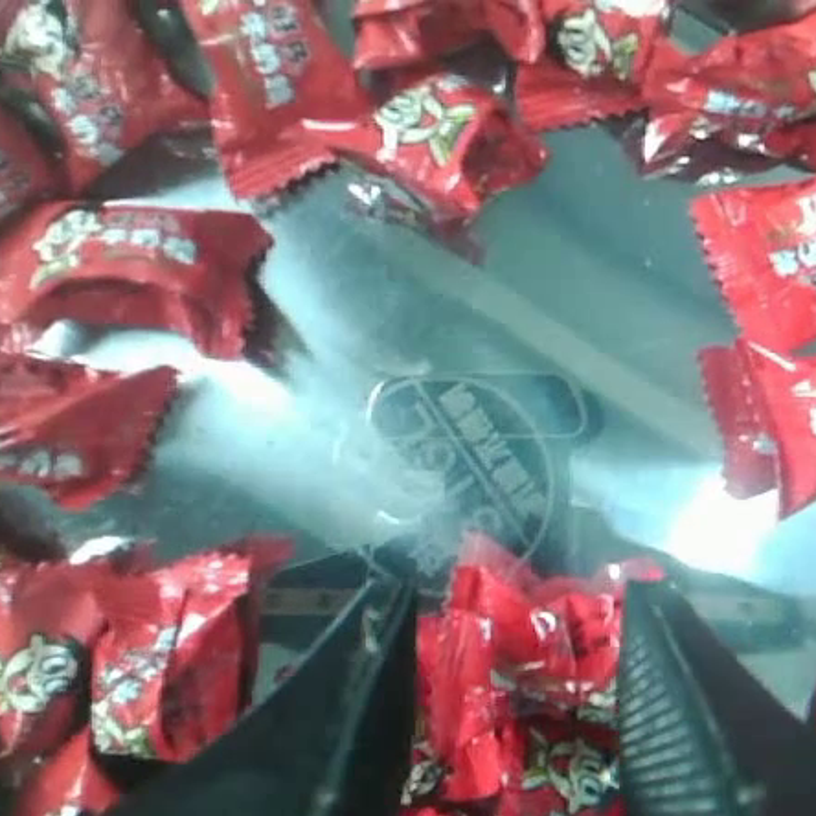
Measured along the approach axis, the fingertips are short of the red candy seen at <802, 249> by 43 millimeters.
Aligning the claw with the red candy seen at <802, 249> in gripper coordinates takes 45 millimeters to the right and 44 millimeters up.
